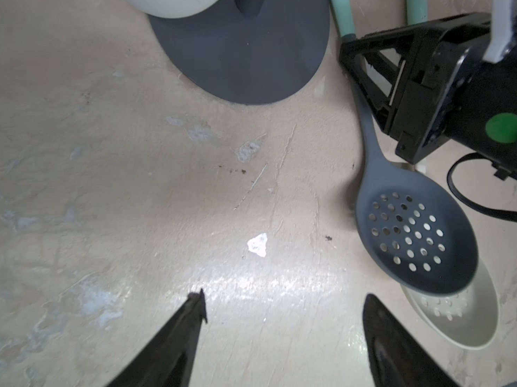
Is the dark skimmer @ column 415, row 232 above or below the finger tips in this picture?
above
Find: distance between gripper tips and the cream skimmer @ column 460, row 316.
201 millimetres
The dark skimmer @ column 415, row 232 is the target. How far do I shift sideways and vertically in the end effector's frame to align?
right 113 millimetres, down 47 millimetres
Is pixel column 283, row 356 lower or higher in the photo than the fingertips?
lower
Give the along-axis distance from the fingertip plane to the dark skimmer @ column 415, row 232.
95 millimetres
